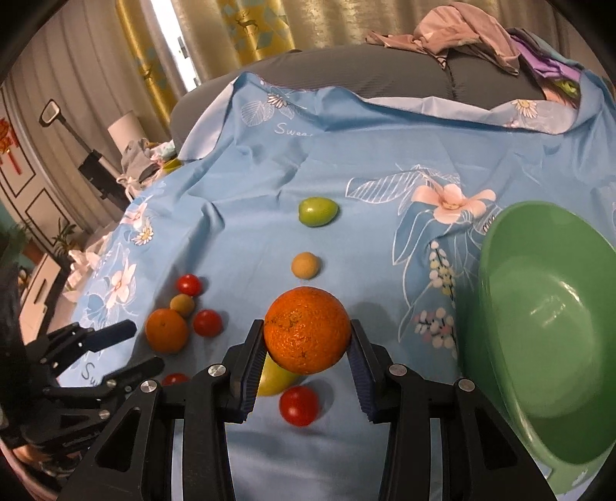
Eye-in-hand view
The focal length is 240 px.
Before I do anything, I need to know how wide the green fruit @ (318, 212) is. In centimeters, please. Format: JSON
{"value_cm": 4.6}
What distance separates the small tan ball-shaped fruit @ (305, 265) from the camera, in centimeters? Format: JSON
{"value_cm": 21.8}
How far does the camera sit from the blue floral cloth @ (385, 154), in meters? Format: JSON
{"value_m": 0.339}
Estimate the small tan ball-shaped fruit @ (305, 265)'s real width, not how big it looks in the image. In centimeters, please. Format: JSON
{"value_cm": 2.7}
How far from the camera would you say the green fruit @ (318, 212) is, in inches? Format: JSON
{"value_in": 10.0}
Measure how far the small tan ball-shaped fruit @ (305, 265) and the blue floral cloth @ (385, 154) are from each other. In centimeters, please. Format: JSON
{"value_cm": 25.0}
